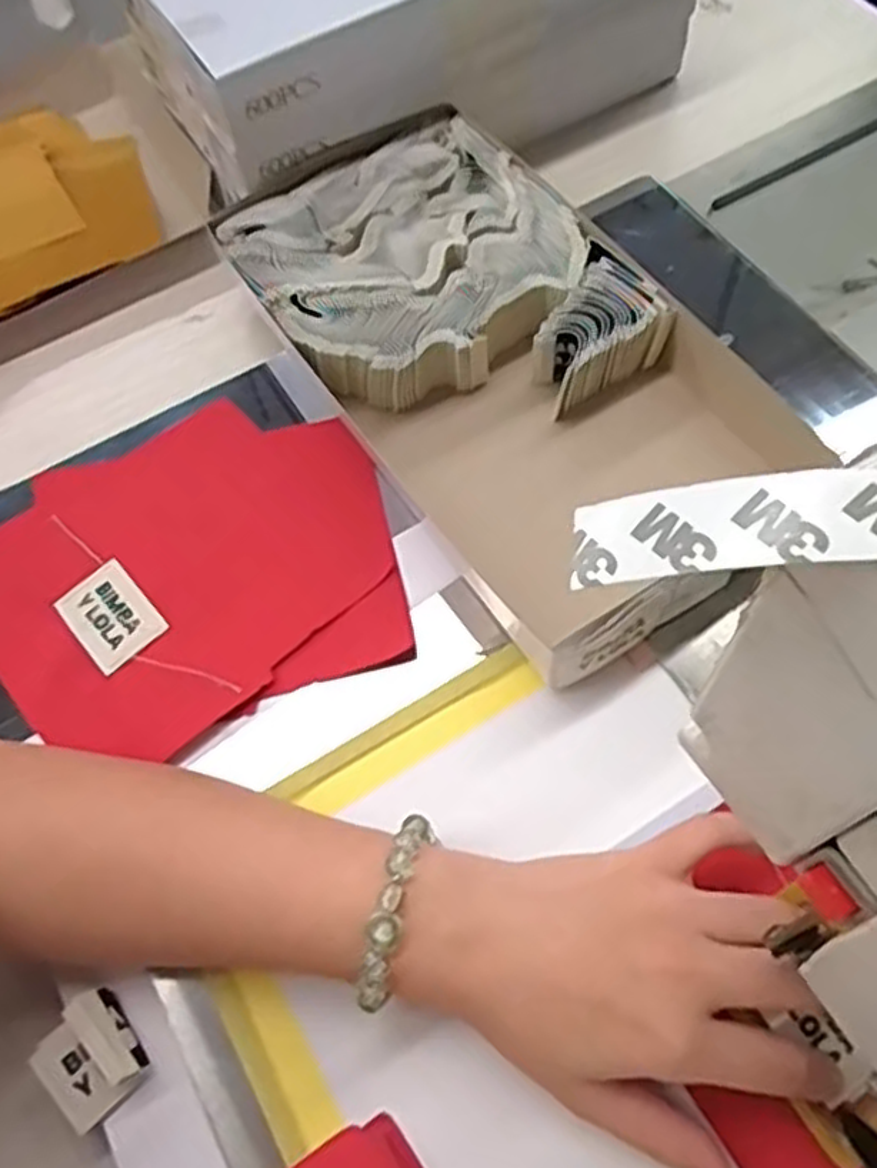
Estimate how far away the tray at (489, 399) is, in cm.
44.0
